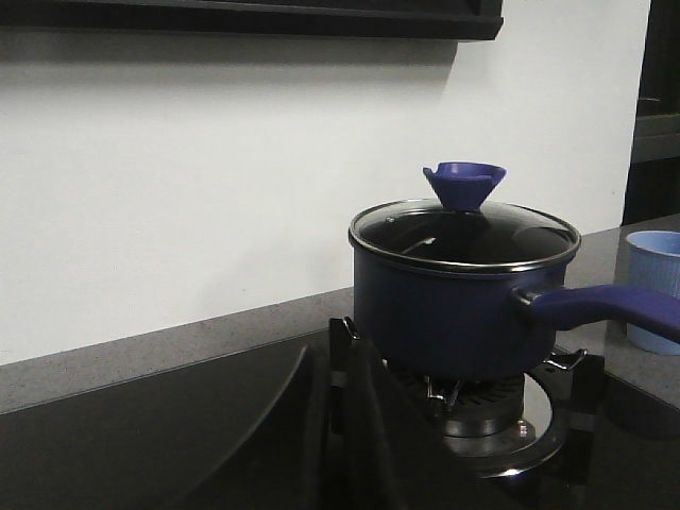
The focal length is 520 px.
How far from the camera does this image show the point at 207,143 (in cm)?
54.2

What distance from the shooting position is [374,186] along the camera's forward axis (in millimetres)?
664

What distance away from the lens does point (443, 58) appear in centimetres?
66.8

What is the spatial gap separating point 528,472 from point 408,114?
0.437 m

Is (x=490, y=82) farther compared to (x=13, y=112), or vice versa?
(x=490, y=82)

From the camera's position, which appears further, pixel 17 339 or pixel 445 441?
pixel 17 339

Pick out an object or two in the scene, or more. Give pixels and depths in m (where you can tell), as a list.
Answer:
- pot [446,308]: 0.333 m
- glass lid [464,237]
- blue knob [464,184]: 0.373 m
- pale blue cup [656,266]: 0.493 m

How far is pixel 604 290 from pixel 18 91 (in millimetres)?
475

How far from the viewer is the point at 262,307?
62.6cm

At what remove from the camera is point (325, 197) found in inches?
24.88

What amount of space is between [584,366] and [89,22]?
0.451 m

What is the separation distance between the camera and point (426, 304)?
13.26 inches

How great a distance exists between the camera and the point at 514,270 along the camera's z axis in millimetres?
324

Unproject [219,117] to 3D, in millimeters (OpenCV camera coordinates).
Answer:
(-125, -120, 542)

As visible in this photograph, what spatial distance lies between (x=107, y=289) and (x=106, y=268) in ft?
0.075

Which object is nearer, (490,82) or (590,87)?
(490,82)

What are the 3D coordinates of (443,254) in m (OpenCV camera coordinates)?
(0.067, 0.013, 0.338)

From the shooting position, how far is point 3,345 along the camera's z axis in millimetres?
497
